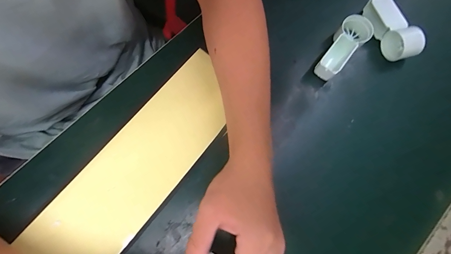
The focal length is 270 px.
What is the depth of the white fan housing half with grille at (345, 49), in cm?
36.7
